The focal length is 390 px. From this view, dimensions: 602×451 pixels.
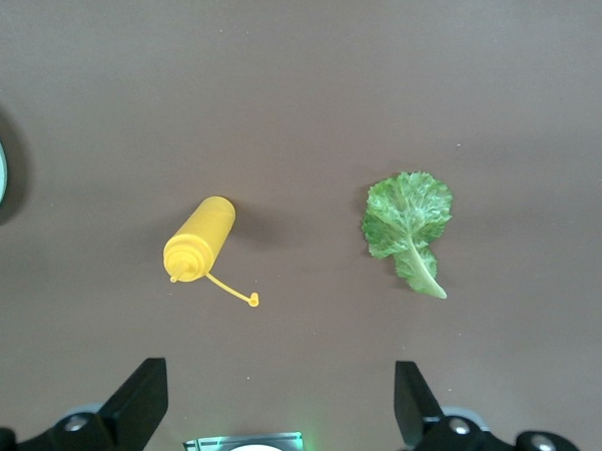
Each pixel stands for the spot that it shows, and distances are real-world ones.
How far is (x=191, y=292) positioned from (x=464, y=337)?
404 mm

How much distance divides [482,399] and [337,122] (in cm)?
49.9

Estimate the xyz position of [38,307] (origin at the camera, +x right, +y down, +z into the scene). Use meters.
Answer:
(-0.371, 0.116, 0.551)

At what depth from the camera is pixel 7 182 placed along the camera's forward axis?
486 millimetres

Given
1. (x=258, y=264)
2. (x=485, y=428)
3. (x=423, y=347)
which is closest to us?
(x=258, y=264)

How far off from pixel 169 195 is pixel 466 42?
1.290ft

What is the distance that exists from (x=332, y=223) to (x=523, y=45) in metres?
0.30

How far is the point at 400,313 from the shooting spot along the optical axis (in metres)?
0.56

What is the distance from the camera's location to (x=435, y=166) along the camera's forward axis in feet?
1.57

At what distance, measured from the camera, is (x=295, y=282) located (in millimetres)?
537

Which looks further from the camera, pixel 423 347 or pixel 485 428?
pixel 485 428

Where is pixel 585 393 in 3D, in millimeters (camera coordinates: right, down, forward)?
(462, 272, 611)

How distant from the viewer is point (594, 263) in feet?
1.73

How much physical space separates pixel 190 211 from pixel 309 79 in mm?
219

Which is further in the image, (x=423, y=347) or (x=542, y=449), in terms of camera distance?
(x=423, y=347)

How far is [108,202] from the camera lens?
49.6 cm

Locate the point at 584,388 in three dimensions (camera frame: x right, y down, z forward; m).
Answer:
(0.458, 0.263, 0.607)

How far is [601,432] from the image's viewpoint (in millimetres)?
641

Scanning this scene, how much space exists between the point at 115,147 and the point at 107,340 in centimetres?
28.8

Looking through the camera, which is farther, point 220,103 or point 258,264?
point 258,264

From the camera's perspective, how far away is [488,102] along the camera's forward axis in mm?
450

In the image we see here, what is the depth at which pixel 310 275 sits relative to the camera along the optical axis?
0.53 meters

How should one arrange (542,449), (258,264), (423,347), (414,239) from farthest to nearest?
(423,347) > (258,264) > (414,239) > (542,449)
